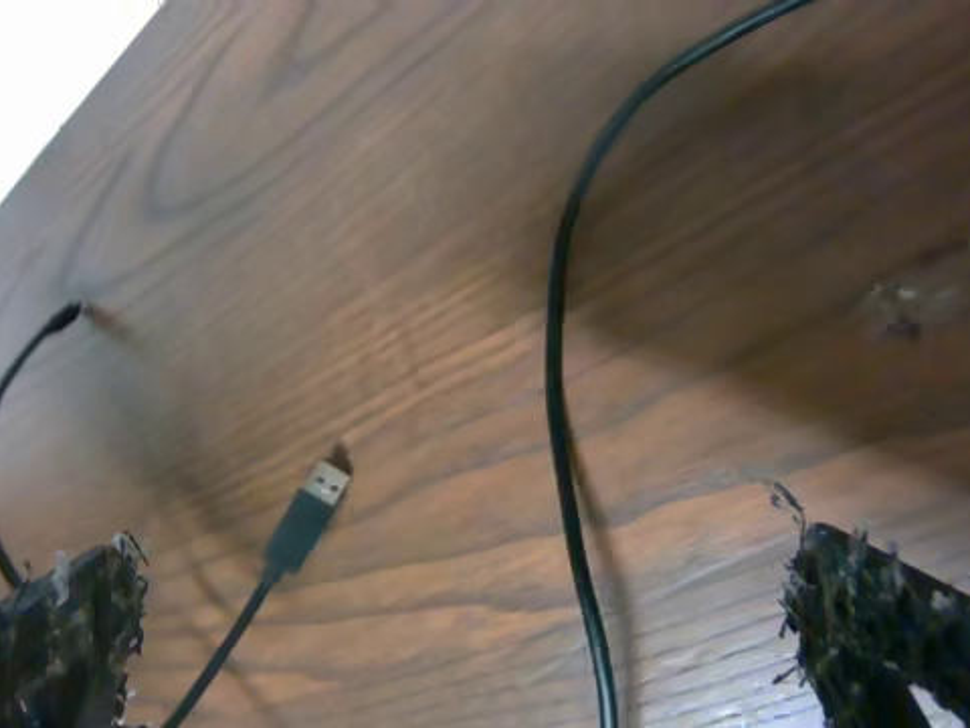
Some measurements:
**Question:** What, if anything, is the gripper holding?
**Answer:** The gripper is not holding anything.

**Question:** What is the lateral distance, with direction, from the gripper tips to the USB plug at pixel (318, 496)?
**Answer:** left 0.048 m

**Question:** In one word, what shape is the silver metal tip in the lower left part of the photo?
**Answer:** Rectangular

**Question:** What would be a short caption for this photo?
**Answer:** Black cables on a wooden surface

